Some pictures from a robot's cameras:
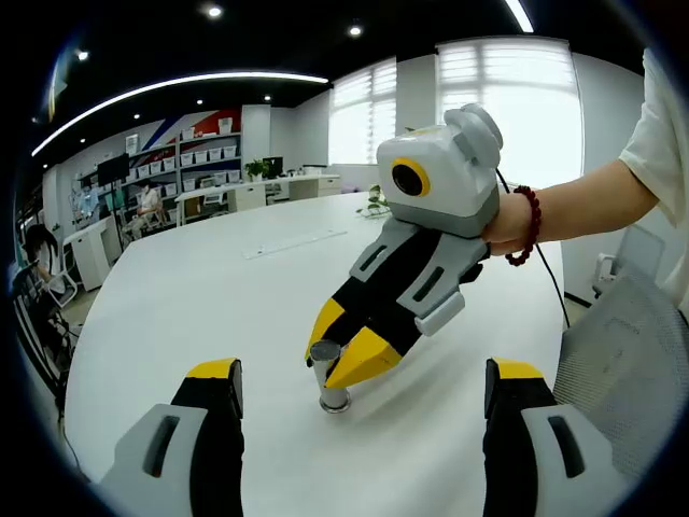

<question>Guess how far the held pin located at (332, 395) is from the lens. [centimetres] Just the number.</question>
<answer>14.3</answer>
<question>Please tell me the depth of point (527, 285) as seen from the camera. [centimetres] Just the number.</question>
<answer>37.4</answer>
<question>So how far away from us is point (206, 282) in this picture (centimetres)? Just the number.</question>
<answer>36.4</answer>
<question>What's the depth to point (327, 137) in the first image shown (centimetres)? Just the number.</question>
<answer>392.3</answer>
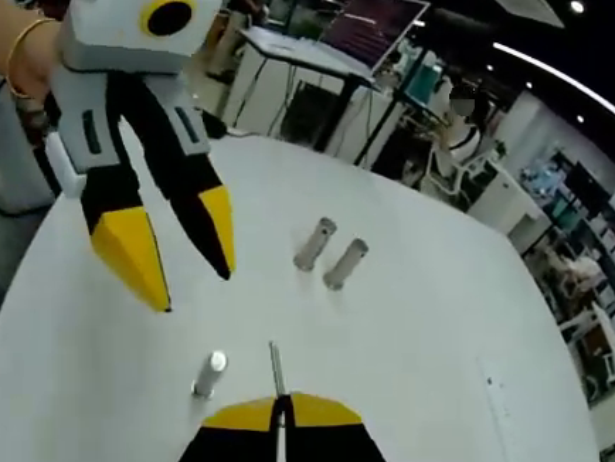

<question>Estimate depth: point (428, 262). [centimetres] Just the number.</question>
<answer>48.7</answer>
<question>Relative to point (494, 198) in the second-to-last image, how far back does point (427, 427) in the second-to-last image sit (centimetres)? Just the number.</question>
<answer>2.5</answer>
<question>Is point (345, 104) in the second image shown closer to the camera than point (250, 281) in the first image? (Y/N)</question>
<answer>N.</answer>
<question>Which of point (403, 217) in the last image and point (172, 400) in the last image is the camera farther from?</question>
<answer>point (403, 217) in the last image</answer>
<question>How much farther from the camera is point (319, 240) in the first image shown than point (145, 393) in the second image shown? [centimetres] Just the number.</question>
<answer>39.9</answer>
